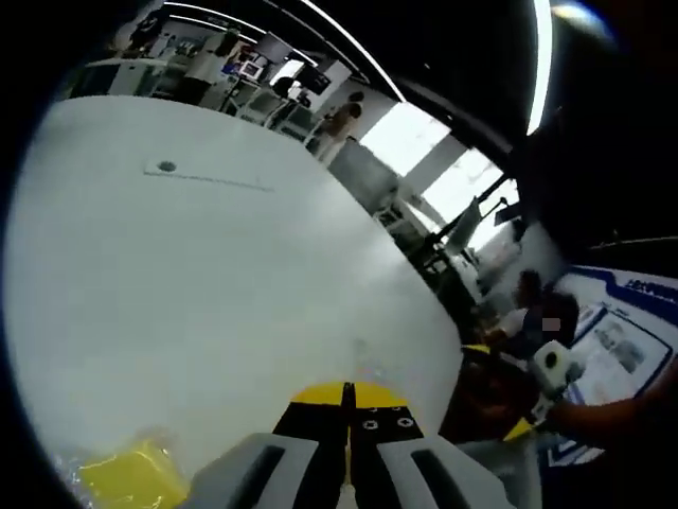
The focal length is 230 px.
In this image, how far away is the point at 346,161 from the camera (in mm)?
1270

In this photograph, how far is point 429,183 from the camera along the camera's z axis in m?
4.086

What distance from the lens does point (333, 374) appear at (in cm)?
24.5

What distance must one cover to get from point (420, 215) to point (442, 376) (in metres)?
2.100

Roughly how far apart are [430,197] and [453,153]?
1140mm

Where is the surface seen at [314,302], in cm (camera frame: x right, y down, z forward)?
(-5.0, 3.6, 30.7)

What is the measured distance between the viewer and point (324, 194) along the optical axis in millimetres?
630

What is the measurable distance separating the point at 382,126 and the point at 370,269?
5287mm

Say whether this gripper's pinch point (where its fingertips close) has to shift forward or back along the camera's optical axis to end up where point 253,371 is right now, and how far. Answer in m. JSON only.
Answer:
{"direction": "forward", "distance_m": 0.060}

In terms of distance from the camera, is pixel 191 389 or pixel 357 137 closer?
pixel 191 389

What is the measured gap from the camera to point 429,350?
43.8 cm

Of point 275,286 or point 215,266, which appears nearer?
point 215,266

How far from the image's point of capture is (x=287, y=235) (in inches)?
14.45

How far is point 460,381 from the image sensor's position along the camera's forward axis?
1.472 feet

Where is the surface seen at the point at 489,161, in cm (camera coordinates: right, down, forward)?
(276.0, -226.4, 338.5)

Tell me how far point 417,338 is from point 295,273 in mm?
282

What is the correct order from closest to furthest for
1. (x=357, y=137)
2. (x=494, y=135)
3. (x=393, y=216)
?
(x=393, y=216), (x=494, y=135), (x=357, y=137)

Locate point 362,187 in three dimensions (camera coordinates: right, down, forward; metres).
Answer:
(0.081, -0.573, 1.368)

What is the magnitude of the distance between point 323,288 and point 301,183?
14.44 inches

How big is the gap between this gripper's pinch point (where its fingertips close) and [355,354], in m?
0.178

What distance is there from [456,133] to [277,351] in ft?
16.927

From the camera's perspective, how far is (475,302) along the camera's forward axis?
0.687m

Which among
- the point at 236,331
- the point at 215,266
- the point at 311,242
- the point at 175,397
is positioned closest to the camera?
the point at 175,397

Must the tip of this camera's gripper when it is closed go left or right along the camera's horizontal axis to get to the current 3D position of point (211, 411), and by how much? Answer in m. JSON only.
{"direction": "left", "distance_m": 0.110}

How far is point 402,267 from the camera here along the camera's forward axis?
0.657m

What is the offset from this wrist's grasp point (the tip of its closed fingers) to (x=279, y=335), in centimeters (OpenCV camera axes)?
(-7.6, 1.5, 10.9)

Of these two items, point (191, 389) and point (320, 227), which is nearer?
point (191, 389)
